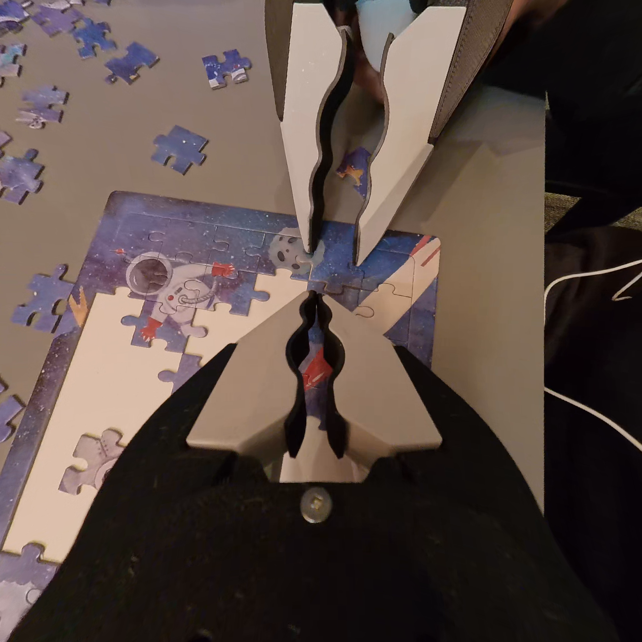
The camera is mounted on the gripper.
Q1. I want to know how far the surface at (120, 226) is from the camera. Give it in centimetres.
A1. Approximately 17.2 cm.

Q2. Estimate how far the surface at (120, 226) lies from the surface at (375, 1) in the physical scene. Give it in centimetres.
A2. Approximately 17.7 cm.

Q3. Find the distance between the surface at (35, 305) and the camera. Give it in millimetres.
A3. Approximately 161 mm.

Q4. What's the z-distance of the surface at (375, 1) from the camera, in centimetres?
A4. Approximately 11.2 cm.

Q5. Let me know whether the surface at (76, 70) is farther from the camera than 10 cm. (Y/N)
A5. Y.

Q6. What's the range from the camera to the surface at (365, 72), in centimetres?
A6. Approximately 14.7 cm.

